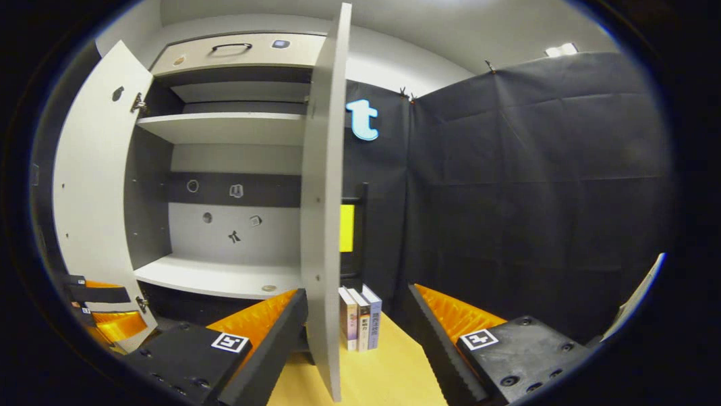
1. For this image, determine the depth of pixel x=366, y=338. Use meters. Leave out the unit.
0.553
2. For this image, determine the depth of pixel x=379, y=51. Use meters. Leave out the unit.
1.323
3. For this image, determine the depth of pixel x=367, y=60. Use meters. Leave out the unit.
1.275
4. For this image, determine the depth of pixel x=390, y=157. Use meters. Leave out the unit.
1.214
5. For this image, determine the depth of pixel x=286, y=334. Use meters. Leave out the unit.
0.095
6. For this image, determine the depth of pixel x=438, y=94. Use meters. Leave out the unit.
1.089
